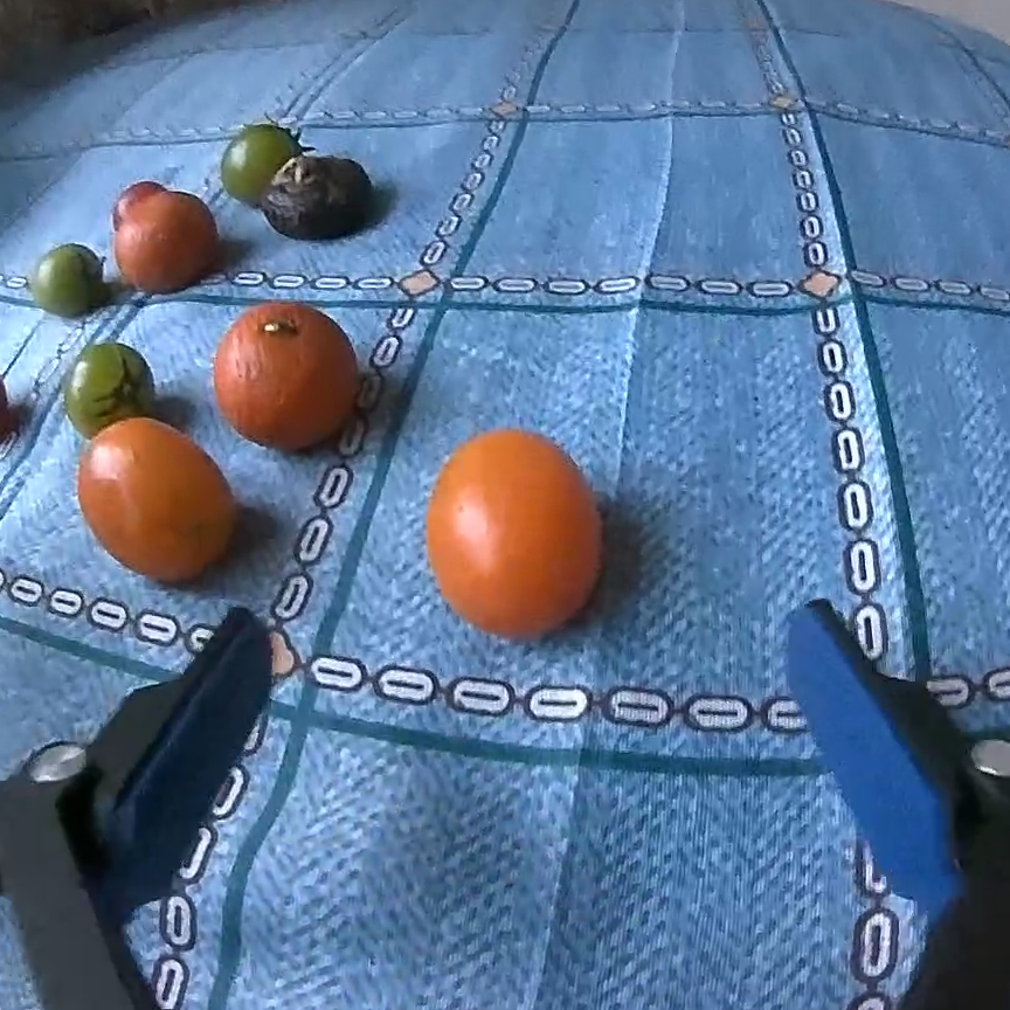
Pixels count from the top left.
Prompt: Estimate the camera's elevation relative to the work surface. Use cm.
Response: about 13.7 centimetres

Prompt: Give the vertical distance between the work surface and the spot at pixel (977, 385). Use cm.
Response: about 0.0 centimetres

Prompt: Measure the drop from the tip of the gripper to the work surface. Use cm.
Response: about 1.6 centimetres

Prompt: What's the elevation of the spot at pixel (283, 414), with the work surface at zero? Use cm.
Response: about 1.8 centimetres

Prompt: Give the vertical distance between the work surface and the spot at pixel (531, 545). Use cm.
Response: about 2.5 centimetres

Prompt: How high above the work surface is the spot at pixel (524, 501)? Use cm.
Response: about 2.8 centimetres

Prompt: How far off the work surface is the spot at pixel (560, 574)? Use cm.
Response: about 2.0 centimetres

